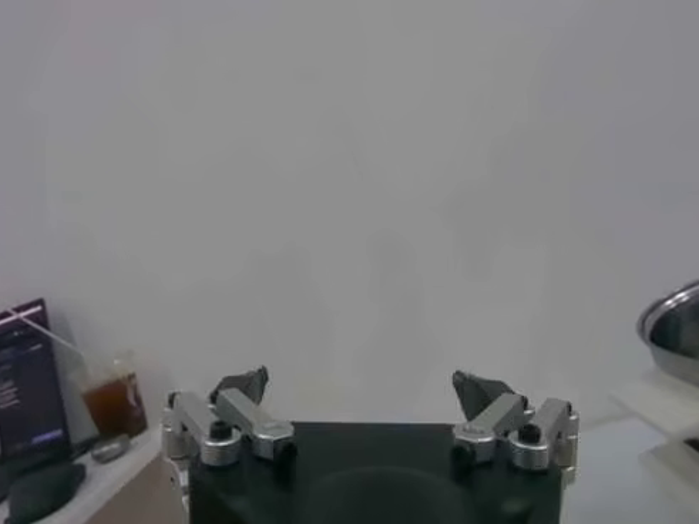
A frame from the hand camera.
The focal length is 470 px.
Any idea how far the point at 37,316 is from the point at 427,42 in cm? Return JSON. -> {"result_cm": 75}
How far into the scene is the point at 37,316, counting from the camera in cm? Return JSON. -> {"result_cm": 76}
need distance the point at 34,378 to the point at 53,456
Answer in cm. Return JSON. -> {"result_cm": 13}
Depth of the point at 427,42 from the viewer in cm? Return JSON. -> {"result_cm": 67}
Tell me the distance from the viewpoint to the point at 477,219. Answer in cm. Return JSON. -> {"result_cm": 68}
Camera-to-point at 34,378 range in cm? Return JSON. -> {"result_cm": 76}
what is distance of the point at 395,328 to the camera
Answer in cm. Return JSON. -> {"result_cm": 70}
